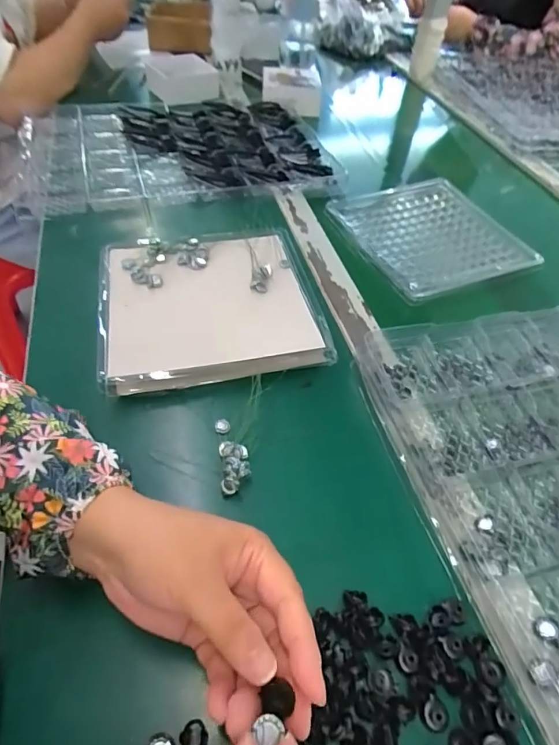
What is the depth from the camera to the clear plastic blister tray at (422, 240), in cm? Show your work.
Opposite edges: (326, 205), (542, 263)
Real size parallel to the image plane ≈ 30.0 cm
Apparent size = √((542 − 326)² + (263 − 205)²) = 224 px
Focal length ≈ 450 px
Depth = focal length × real size ÷ apparent size = 450 × 30.0 ÷ 224 = 60.3 cm
